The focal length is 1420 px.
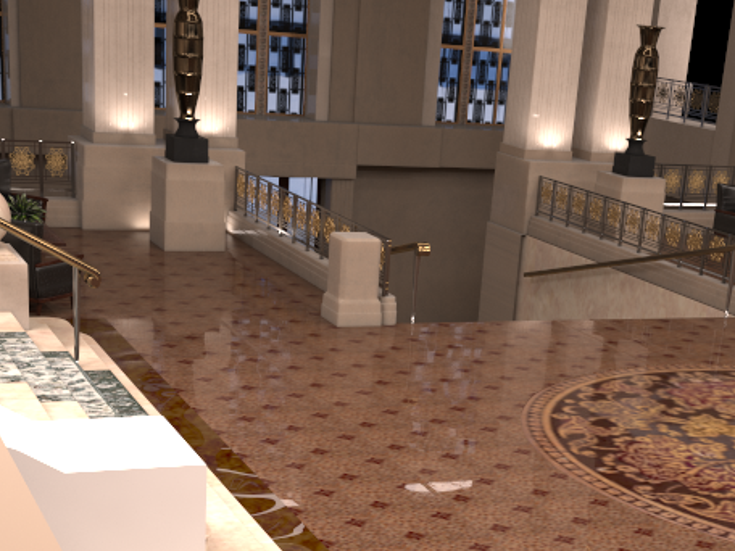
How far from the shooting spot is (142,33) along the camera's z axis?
58.1ft

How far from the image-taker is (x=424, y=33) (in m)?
26.3

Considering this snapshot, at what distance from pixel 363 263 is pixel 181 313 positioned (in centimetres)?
176

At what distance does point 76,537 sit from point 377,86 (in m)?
20.1

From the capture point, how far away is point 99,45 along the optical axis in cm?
1755

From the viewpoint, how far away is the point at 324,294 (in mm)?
13821

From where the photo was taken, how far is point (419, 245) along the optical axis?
13590mm

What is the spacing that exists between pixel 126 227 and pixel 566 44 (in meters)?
6.42

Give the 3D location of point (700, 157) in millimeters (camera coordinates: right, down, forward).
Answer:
(5617, -1970, 24538)

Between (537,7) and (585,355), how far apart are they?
775 centimetres

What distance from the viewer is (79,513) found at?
6590mm

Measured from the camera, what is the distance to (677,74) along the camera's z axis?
26118 millimetres

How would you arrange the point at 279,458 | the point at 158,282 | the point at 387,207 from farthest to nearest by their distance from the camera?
the point at 387,207 → the point at 158,282 → the point at 279,458

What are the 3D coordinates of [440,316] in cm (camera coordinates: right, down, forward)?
(142, 79, 2784)

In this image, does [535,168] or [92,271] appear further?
[535,168]

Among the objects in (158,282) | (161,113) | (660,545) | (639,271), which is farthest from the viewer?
(161,113)

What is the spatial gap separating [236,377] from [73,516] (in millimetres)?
4900

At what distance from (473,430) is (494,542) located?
2.26m

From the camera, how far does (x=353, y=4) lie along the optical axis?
2573 cm

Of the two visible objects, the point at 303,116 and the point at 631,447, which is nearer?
the point at 631,447

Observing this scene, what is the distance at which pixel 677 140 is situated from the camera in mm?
25179

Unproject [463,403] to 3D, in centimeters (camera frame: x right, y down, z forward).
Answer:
(75, 99, 1118)
